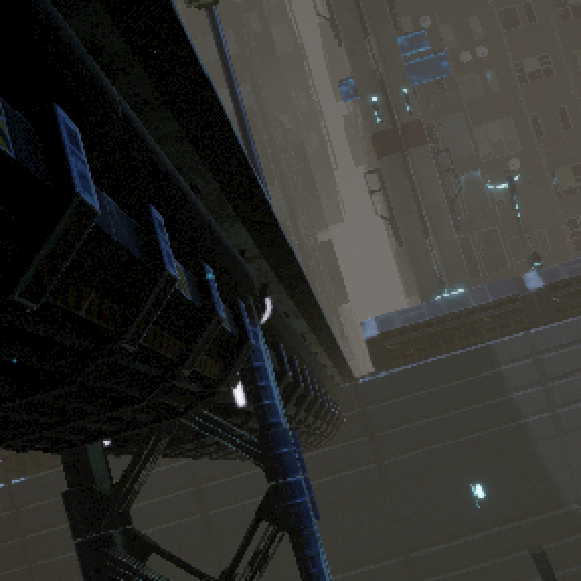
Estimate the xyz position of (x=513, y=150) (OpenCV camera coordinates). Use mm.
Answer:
(11805, -7031, 34509)

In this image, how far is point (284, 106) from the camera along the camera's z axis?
47.4 metres

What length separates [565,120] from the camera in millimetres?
34494

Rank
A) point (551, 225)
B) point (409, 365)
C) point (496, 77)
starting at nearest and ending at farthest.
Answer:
point (409, 365) → point (551, 225) → point (496, 77)

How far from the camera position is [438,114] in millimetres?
33811

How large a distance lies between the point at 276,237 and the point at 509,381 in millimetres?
14230

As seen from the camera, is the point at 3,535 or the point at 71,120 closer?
the point at 71,120

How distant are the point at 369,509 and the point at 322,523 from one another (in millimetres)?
1614

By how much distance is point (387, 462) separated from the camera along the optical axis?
20.4 metres

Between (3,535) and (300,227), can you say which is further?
(300,227)

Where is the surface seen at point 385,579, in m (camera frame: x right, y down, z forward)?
(3.05, 9.37, 19.39)

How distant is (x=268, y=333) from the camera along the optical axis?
33.6 ft

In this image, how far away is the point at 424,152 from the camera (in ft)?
91.0

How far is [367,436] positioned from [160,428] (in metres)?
13.5

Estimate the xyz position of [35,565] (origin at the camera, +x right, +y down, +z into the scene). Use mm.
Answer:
(-8270, 9161, 21435)

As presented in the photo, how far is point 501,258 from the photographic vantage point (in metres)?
31.6

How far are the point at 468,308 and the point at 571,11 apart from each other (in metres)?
22.5

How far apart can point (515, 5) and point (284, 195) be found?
15.9 meters

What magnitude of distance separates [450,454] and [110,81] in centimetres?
1787

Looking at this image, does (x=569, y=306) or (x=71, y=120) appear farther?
(x=569, y=306)

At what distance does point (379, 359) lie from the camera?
21913 mm

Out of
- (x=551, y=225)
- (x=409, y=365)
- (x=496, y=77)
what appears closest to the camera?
(x=409, y=365)

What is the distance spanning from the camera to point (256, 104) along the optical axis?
3700 centimetres
